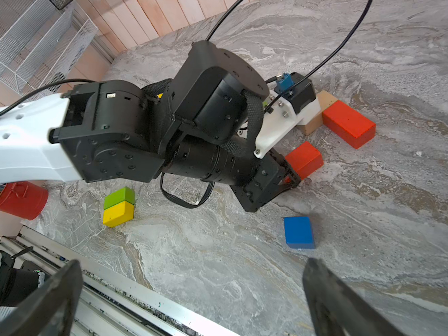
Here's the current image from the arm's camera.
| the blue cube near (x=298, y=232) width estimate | 3.1 centimeters |
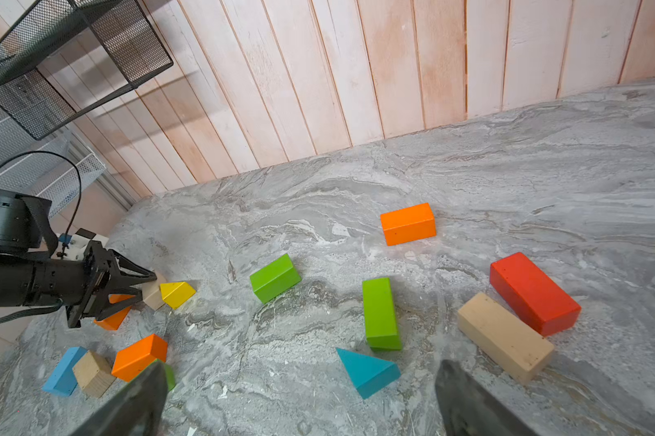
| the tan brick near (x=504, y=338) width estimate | 3.8 centimeters |
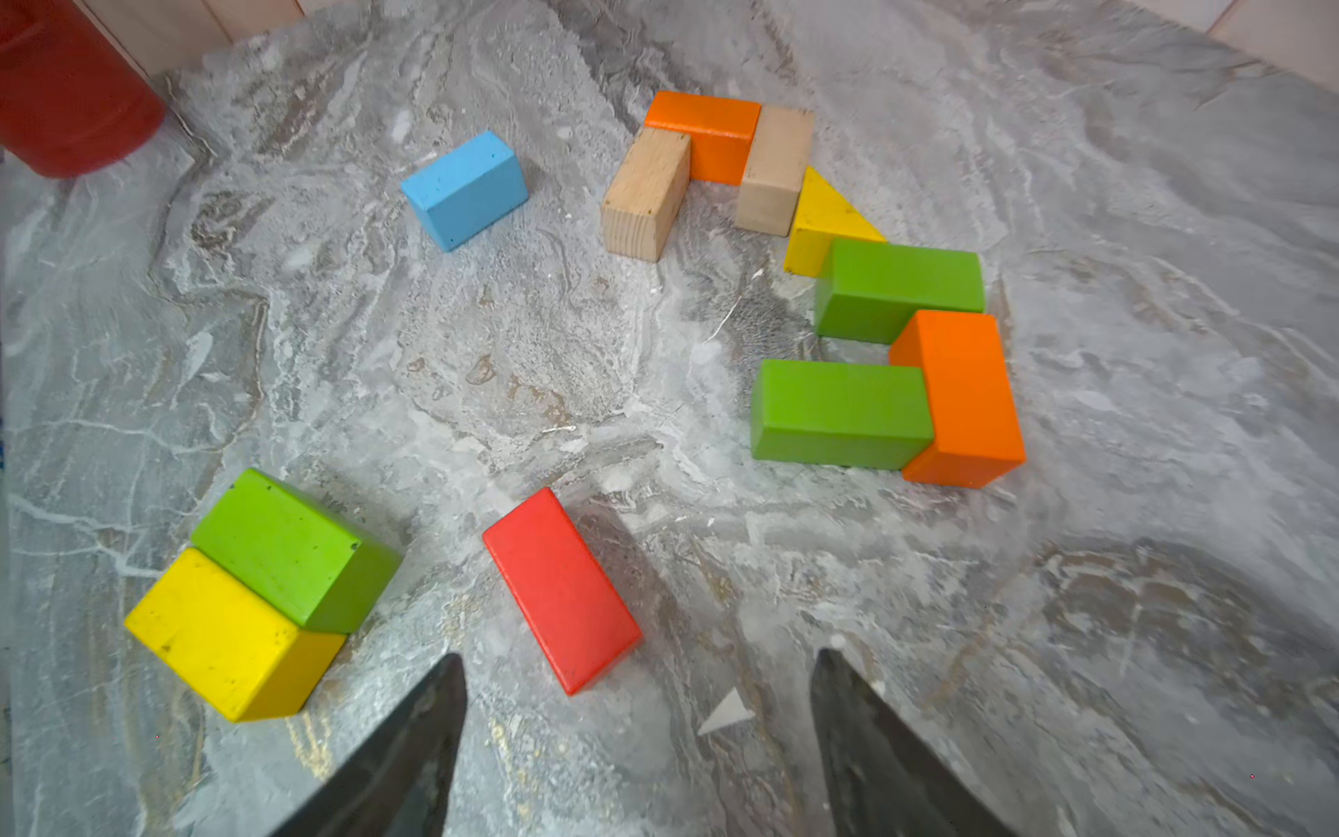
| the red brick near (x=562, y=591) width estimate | 2.8 centimeters |
